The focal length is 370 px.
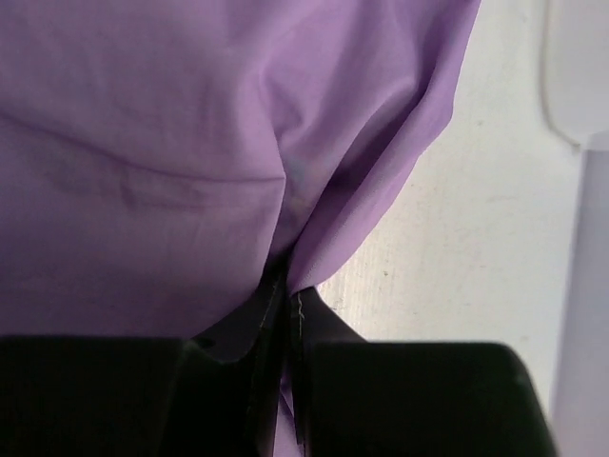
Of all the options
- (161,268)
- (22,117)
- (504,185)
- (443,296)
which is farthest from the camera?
(504,185)

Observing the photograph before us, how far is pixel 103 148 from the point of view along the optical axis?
0.09 meters

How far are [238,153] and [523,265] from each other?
0.36 m

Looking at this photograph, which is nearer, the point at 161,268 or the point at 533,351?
the point at 161,268

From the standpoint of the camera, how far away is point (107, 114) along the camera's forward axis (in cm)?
9.0

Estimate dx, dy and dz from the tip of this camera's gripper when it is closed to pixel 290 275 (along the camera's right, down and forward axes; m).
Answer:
(0.001, -0.002, -0.021)

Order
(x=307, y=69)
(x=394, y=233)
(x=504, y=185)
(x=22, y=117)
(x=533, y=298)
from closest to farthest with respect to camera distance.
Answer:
(x=22, y=117), (x=307, y=69), (x=394, y=233), (x=504, y=185), (x=533, y=298)

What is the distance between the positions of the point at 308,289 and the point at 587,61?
362 millimetres

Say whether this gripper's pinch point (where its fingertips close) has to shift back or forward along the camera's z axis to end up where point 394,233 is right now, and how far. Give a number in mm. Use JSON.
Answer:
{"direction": "forward", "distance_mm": 59}

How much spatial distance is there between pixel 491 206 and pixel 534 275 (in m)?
0.16

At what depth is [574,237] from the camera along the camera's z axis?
0.52 metres

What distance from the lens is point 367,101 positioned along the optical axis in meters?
0.14

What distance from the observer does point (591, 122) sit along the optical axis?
13.82 inches

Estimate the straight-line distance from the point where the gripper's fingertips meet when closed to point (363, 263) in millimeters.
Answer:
55

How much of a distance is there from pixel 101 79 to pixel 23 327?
0.06 metres

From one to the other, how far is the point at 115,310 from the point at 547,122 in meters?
0.43

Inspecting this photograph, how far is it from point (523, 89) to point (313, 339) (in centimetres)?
35.2

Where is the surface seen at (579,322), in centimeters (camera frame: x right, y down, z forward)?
(38.2, 12.3, 51.3)

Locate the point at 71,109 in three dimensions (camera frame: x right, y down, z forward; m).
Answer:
(-0.053, -0.028, 0.084)

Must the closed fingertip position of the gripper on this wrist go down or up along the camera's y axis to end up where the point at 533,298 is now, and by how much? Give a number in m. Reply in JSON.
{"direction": "down", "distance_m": 0.055}

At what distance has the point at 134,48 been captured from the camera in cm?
9.1

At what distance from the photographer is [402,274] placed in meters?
0.22

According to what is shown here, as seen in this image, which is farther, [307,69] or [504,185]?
[504,185]

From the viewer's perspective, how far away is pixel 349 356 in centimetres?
3.4

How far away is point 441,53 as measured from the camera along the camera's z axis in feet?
0.48

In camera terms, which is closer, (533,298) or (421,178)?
(421,178)

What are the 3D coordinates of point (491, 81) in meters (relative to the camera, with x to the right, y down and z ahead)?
(0.142, -0.116, 0.281)
